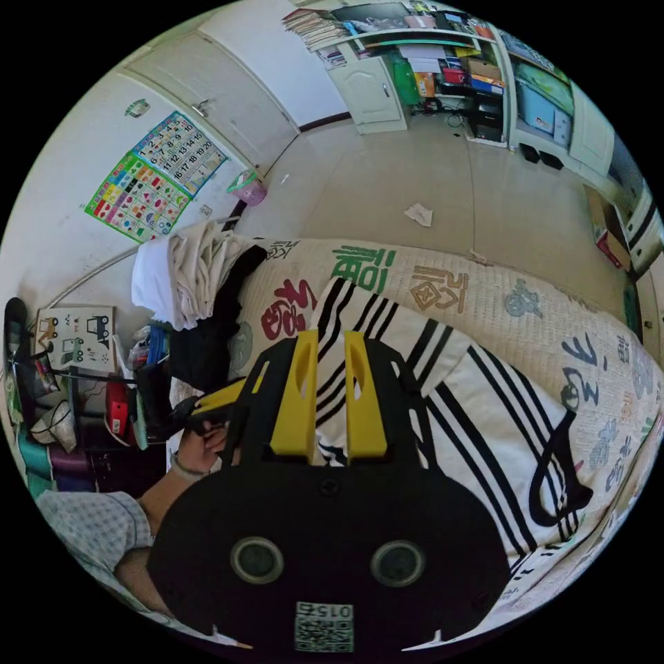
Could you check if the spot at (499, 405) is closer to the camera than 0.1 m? No.
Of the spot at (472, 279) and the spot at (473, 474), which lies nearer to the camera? The spot at (473, 474).
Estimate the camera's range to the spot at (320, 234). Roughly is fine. Approx. 0.92 m.
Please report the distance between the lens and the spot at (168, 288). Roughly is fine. Approx. 0.24 m.
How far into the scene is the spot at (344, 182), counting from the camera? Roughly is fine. Approx. 0.93 m.
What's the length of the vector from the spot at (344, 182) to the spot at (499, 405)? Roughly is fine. Approx. 1.25 m.
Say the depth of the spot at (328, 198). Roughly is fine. Approx. 0.96 m.
